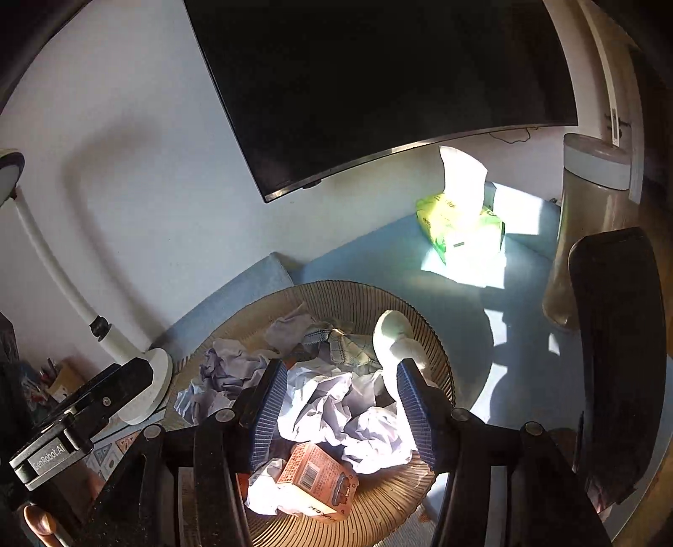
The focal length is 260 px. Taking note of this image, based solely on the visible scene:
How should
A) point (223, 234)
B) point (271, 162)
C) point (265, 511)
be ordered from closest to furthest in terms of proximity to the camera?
point (265, 511), point (271, 162), point (223, 234)

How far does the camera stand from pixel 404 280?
1.175 ft

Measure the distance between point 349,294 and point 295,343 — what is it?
0.073 meters

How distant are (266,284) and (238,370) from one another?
0.814ft

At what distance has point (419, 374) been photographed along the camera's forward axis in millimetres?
102

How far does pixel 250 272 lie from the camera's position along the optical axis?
0.428 meters

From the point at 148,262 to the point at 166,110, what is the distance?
0.250m

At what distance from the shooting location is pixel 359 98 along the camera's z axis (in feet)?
0.826

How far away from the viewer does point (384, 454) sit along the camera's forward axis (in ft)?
0.508

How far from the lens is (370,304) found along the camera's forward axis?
0.806 feet

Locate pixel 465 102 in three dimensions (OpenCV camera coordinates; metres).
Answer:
(0.204, -0.318, 0.293)

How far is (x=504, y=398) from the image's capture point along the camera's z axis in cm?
19.5

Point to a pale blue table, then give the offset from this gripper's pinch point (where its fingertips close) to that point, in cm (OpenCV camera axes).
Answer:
(379, 253), offset (6.5, -11.3, 29.6)

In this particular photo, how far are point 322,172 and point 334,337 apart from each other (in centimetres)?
20.2

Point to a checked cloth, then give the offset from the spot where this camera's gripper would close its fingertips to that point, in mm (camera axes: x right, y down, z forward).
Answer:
(345, 341), offset (4, -1, 85)

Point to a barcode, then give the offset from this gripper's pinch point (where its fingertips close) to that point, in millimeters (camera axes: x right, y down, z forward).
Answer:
(307, 475), offset (-23, 80, 13)

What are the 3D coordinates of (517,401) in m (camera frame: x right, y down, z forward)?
(0.166, 0.096, 0.187)

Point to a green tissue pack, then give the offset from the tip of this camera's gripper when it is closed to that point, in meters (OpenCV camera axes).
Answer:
(459,227), offset (0.161, -0.133, 0.189)

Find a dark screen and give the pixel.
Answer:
[379, 76]

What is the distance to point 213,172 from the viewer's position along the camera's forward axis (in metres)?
0.323

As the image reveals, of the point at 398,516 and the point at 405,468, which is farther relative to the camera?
the point at 405,468

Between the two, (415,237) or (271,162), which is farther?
(415,237)
